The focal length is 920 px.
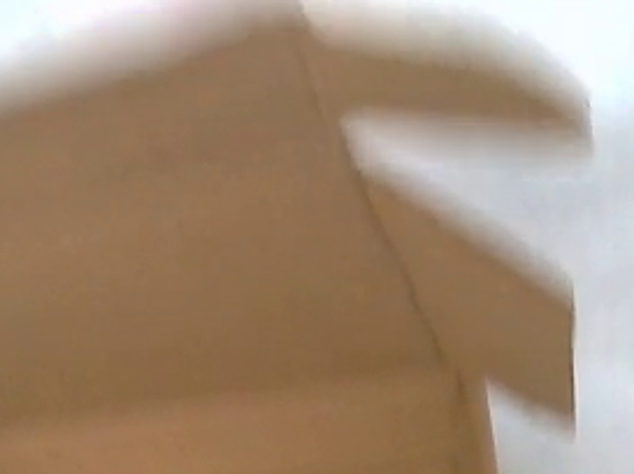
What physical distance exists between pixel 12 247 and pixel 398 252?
93mm

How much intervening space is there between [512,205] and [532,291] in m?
0.213

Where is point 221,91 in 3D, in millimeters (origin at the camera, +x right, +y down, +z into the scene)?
(-17, -25, 166)

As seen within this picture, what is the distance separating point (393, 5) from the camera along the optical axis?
534 millimetres

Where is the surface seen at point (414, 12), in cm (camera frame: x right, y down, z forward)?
(5.2, -12.1, 52.7)

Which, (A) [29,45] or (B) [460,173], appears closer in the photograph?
(B) [460,173]

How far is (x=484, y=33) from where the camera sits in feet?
1.649

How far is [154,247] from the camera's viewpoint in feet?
0.713

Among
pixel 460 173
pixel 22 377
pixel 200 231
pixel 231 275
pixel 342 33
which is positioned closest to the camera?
pixel 342 33

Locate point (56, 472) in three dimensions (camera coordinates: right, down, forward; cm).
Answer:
(-10.4, 9.4, 34.9)

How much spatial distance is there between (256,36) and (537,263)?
27.7 cm

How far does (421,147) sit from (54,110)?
0.312m

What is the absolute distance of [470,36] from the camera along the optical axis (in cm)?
50.4

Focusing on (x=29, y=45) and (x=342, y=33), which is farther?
(x=29, y=45)

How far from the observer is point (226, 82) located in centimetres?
16.3

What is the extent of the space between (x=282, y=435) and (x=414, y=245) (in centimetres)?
13.6

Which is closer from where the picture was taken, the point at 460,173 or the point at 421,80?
the point at 421,80

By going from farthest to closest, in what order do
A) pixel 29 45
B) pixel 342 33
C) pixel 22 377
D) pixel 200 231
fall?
pixel 29 45 → pixel 22 377 → pixel 200 231 → pixel 342 33

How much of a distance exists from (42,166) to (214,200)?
38 millimetres

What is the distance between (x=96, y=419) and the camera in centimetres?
32.3

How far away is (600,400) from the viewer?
0.360 m

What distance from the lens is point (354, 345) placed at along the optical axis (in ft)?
0.920

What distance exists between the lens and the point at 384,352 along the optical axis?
11.33 inches
